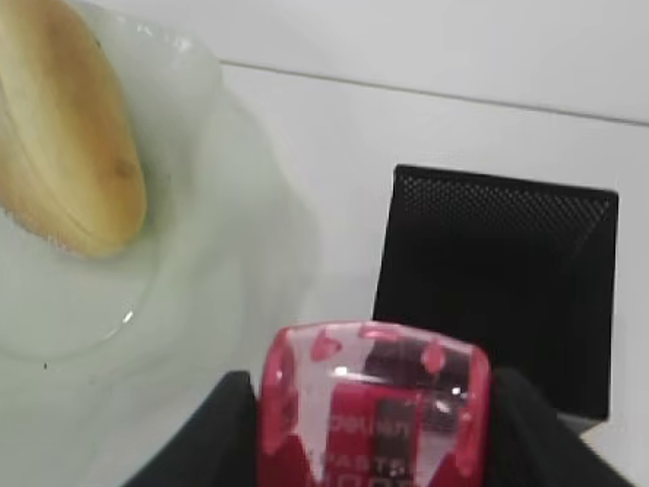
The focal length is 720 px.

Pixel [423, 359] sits 10.6 cm from the camera.
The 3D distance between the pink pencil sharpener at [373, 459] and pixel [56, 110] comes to 24.9 cm.
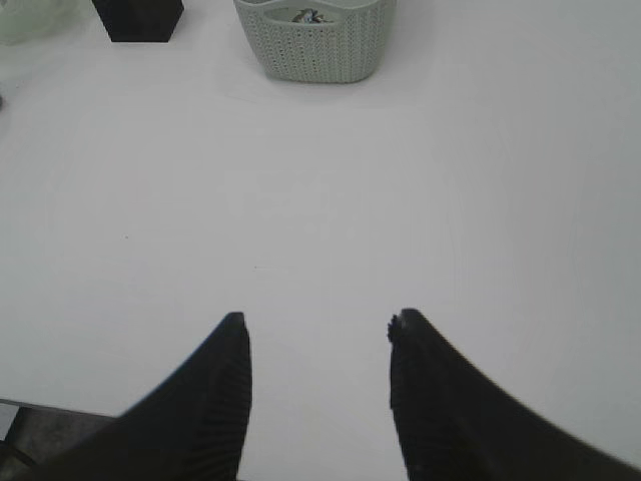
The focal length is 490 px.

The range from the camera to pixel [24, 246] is 42.0 cm.
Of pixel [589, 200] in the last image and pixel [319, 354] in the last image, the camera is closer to pixel [319, 354] in the last image.
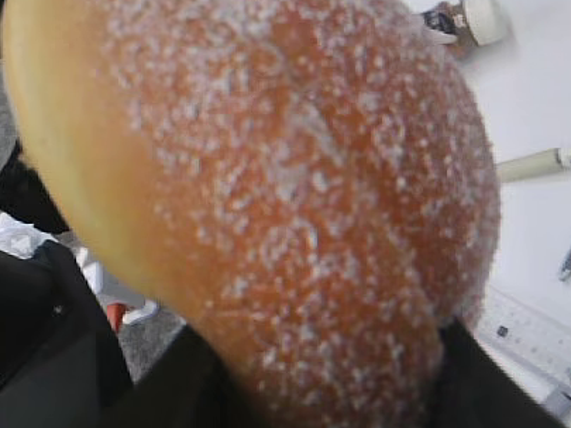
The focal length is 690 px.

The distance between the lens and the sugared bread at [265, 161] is 8.4 cm.
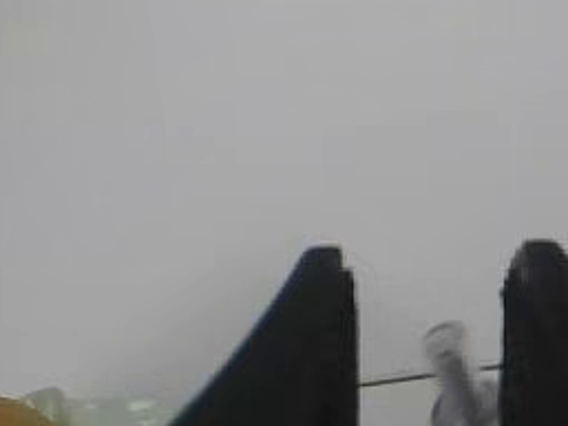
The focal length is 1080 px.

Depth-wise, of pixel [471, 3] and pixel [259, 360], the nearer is pixel [259, 360].
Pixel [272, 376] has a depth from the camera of 9.2 cm.
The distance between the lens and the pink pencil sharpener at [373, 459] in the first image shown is 10.3 cm.
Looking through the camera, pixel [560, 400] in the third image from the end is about 31.5 cm away.
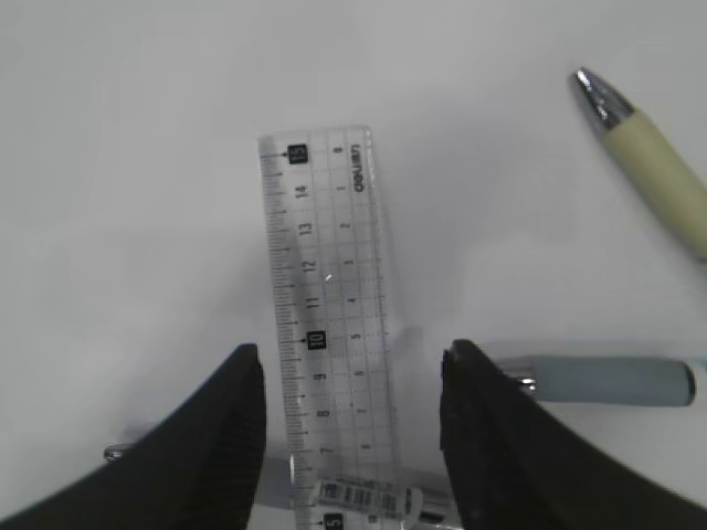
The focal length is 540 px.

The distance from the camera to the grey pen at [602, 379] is 14.0 cm.
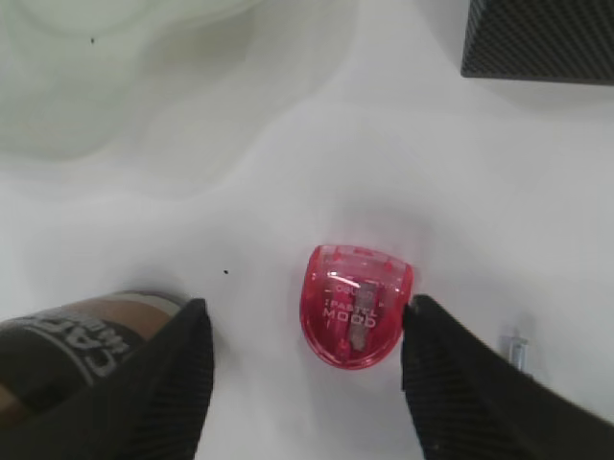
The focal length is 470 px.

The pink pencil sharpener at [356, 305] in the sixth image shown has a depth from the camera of 15.5 cm.
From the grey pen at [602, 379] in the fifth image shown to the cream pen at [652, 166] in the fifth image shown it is 5.5 cm.
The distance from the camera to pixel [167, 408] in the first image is 32.2 cm.
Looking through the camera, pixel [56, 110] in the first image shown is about 30.5 cm away.
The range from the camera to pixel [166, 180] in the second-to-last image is 14.9 cm.
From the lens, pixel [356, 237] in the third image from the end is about 41.0 cm away.
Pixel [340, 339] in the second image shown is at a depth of 35.0 cm.
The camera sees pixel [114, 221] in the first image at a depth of 32.0 cm.
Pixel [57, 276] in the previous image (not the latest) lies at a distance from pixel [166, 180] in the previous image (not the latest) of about 4.2 cm.
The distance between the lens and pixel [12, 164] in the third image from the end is 63.1 cm.
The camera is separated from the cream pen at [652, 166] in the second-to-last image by 13.1 cm.
